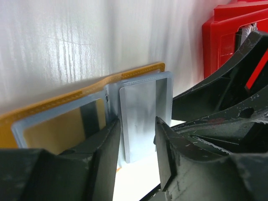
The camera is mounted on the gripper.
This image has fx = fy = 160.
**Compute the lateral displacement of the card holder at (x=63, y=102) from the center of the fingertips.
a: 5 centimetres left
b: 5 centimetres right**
a

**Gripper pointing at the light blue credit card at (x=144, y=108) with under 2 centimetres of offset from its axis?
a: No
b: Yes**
b

